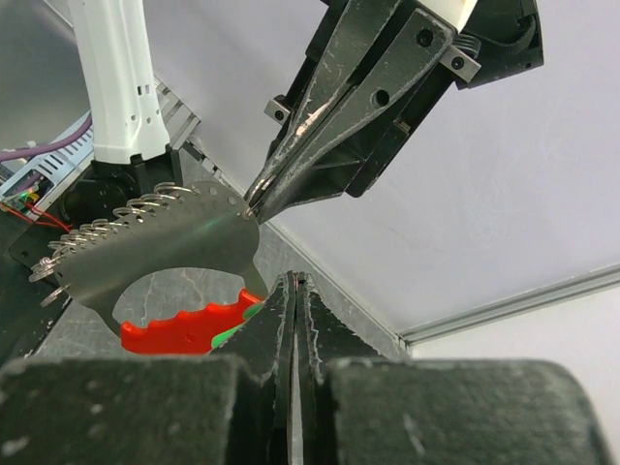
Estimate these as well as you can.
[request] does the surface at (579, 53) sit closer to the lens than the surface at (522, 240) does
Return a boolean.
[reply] true
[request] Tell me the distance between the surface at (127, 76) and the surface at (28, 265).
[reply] 22.0 cm
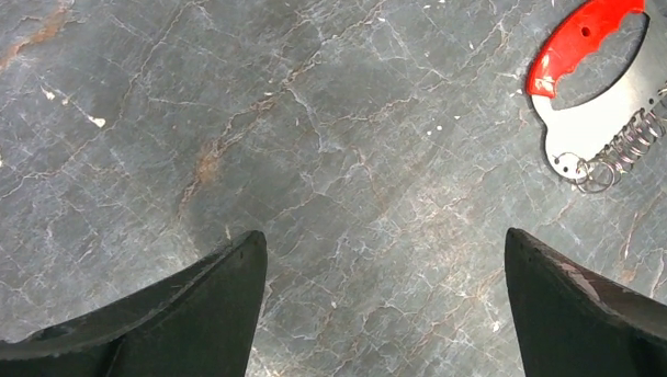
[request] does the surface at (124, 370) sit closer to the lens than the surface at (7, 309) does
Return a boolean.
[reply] true
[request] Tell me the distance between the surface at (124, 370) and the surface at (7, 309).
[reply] 21.6 cm
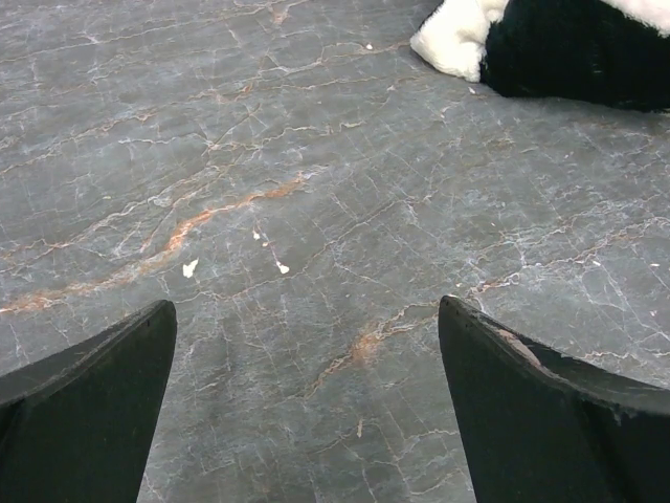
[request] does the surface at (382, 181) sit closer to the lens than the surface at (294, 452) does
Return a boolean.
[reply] false
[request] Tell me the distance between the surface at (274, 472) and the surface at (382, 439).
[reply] 4.6 cm
